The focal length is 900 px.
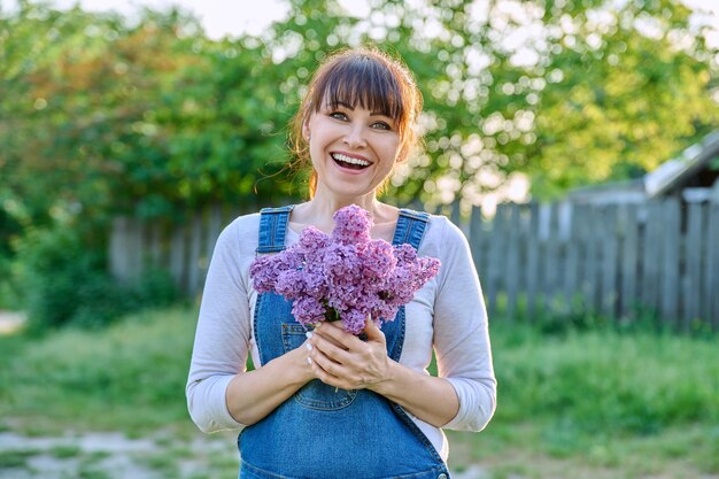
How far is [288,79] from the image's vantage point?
10023 millimetres

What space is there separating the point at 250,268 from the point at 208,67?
956cm

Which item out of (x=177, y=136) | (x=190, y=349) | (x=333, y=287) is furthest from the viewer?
(x=177, y=136)

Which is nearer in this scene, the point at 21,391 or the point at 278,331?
the point at 278,331

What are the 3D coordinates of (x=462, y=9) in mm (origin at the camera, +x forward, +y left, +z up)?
(10273, -1177, 2630)

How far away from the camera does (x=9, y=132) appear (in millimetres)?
10812

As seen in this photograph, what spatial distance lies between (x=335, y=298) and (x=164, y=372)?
7.04m

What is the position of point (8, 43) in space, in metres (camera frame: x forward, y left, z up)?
(9.83, 3.84, 2.15)

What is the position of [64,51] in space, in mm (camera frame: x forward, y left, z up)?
(11336, 3722, 2379)

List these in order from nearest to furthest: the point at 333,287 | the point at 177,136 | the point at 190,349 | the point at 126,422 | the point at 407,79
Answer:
1. the point at 333,287
2. the point at 407,79
3. the point at 126,422
4. the point at 190,349
5. the point at 177,136

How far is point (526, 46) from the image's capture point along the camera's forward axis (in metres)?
10.3

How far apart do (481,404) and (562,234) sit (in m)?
8.97

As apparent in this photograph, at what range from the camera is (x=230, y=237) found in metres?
2.01

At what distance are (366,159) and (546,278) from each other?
27.9 feet

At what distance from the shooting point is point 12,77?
10328 mm

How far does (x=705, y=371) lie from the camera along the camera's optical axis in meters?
7.12

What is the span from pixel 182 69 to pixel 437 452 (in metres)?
9.66

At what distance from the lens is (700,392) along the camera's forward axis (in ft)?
21.5

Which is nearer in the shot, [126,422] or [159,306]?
[126,422]

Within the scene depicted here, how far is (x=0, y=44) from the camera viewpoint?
9836 millimetres

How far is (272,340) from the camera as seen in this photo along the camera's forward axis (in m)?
1.96

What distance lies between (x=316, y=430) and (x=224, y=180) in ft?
32.0

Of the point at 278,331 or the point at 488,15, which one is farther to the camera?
the point at 488,15
